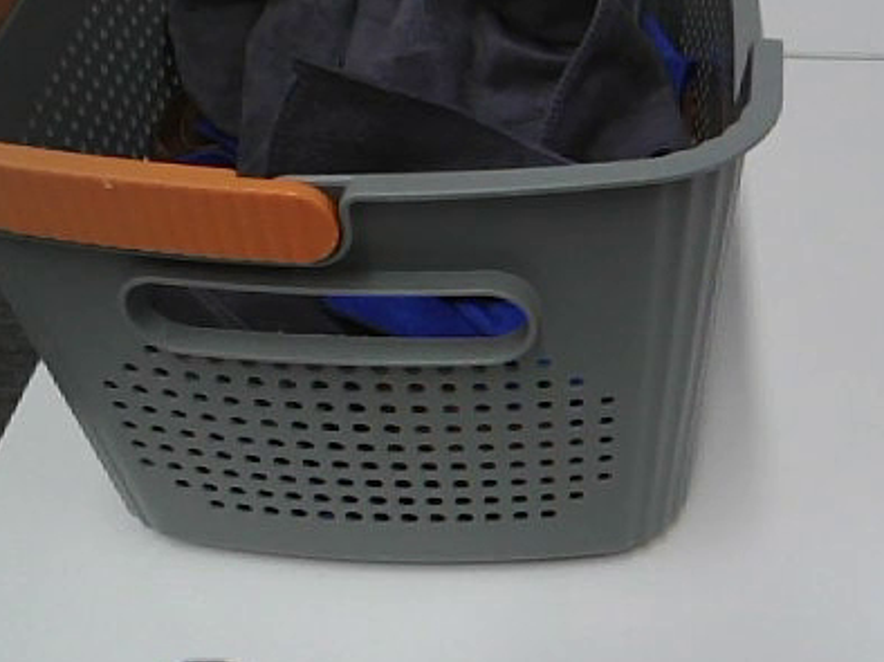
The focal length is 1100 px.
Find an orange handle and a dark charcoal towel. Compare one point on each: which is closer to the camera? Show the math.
Orange handle: pixel (79, 182), depth: about 28.6 cm
Dark charcoal towel: pixel (429, 59), depth: about 49.6 cm
Depths: 28.6 < 49.6
Closer: orange handle
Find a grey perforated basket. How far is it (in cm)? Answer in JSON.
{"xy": [407, 438], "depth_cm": 36.9}
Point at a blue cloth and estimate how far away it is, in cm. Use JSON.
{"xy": [429, 315], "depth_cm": 43.7}
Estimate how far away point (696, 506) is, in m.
0.459
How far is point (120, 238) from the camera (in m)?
0.297
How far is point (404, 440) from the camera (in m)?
0.370
